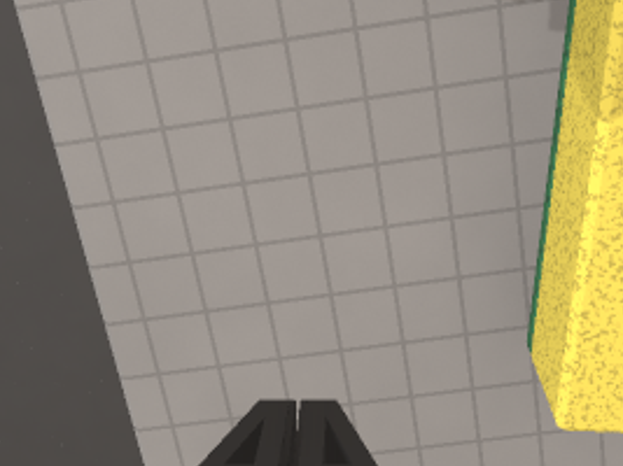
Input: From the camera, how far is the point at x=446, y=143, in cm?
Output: Roughly 22.1 cm.
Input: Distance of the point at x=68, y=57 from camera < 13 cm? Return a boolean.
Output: False
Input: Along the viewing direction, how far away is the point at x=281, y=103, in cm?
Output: I'd say 22.0 cm.
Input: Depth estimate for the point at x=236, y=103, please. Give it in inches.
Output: The camera is 8.7 in from the point at x=236, y=103.
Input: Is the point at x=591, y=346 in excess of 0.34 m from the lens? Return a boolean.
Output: False
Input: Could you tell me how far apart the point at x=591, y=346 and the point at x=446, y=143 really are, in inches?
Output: Somewhere around 2.5 in.
